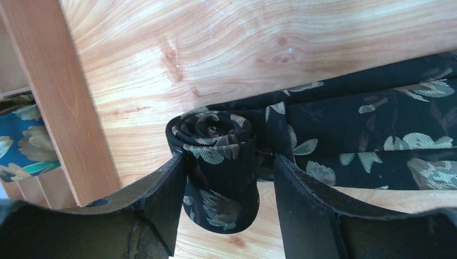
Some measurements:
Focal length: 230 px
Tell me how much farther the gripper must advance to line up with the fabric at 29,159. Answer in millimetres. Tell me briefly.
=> 42 mm or so.
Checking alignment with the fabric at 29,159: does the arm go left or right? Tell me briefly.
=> The answer is left.
